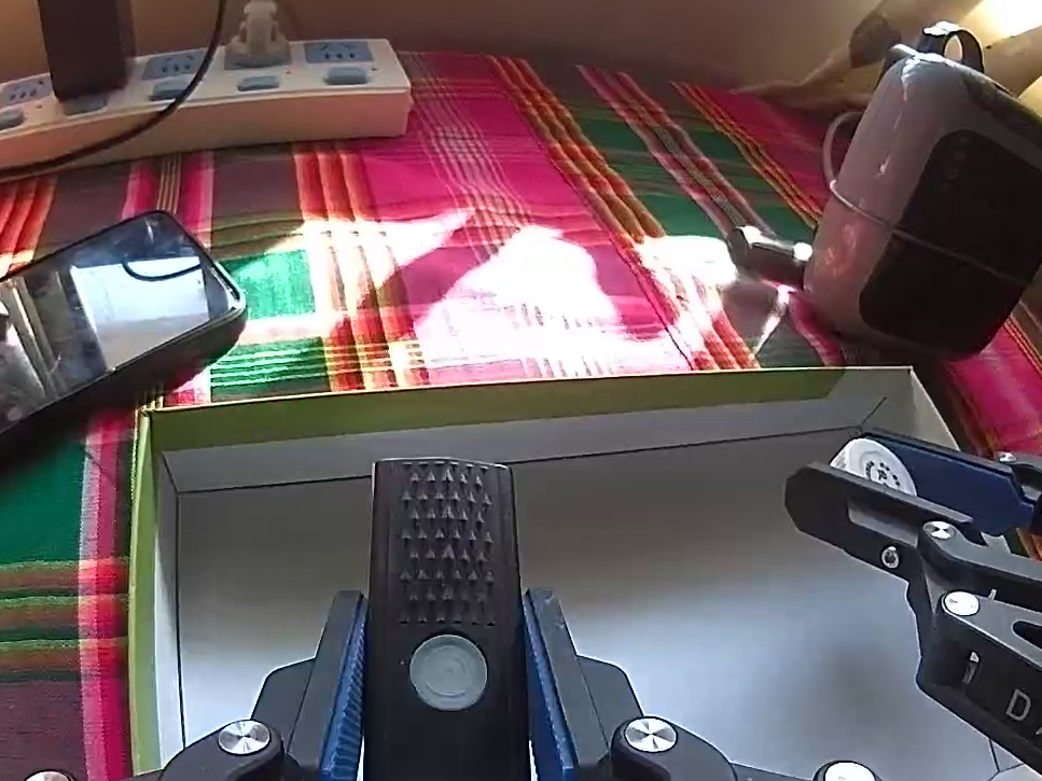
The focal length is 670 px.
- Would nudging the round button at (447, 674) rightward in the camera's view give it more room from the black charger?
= yes
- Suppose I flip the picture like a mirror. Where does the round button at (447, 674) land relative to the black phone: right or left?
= left
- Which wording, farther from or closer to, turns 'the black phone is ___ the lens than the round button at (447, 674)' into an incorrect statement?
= closer to
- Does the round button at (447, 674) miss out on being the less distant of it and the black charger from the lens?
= no
